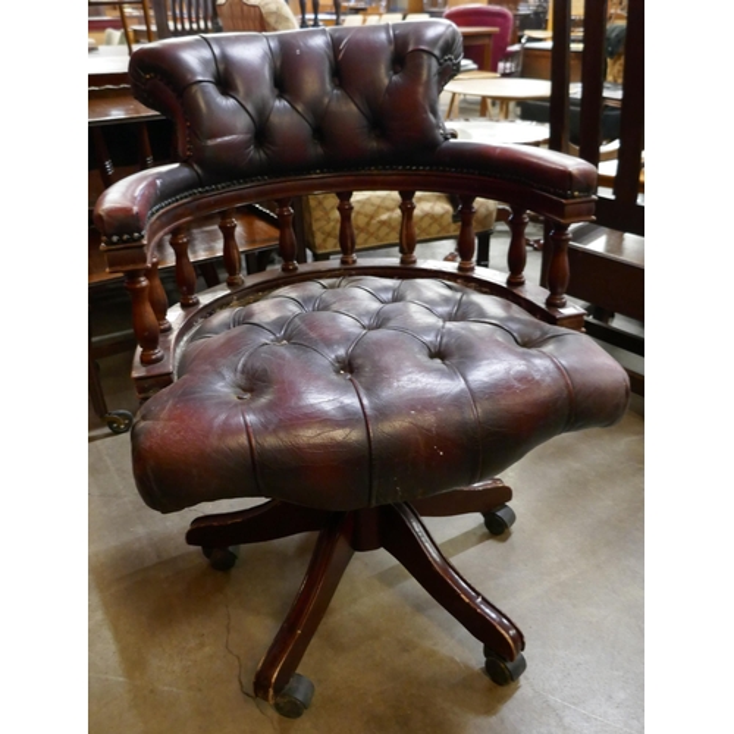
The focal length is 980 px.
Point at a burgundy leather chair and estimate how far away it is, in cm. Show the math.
Location: (347, 325)
Edge pixels: (288, 31), (499, 683)
Size in the image = sqrt((499 - 288)^2 + (683 - 31)^2) = 685 px
Actual size ≈ 82.9 cm
Distance from the camera = focal length * actual size / size in the image = 980 * 82.9 / 685 = 118.6 cm
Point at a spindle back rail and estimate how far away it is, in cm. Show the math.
Location: (329, 171)
Edge pixels: (100, 201), (589, 166)
Size in the image = sqrt((589 - 100)^2 + (201 - 166)^2) = 490 px
Actual size ≈ 64.5 cm
Distance from the camera = focal length * actual size / size in the image = 980 * 64.5 / 490 = 129.0 cm
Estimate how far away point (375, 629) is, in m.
1.316
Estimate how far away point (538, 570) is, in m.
1.396
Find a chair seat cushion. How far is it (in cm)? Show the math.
Location: (366, 395)
Edge pixels: (132, 430), (617, 364)
Size in the image = sqrt((617 - 132)^2 + (430 - 364)^2) = 489 px
Actual size ≈ 51.7 cm
Distance from the camera = focal length * actual size / size in the image = 980 * 51.7 / 489 = 103.6 cm
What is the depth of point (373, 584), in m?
1.384
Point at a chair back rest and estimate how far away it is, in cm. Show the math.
Location: (300, 97)
Edge pixels: (144, 103), (441, 88)
Size in the image = sqrt((441 - 144)^2 + (103 - 88)^2) = 297 px
Actual size ≈ 40.2 cm
Distance from the camera = focal length * actual size / size in the image = 980 * 40.2 / 297 = 132.6 cm
